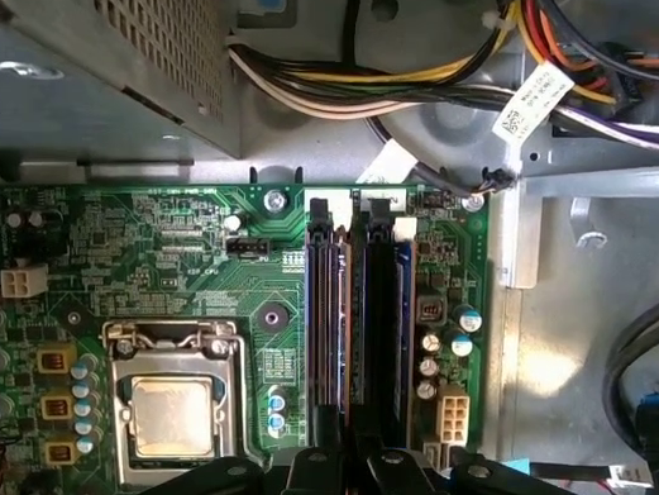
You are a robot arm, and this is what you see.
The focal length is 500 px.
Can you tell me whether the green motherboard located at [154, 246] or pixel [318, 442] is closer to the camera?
Pixel [318, 442]
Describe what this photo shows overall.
The photo looks down into an open metal computer case with a green circuit board inside. A processor sits in a metal frame at the lower left, with upright memory modules to its right. Bundled cables run across the top, and black gripper fingers reach in from the bottom edge.
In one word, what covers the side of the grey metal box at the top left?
Holes
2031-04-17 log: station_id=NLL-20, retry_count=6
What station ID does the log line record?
The log line records the station ID as NLL-20.
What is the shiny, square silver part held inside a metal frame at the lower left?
A computer processor
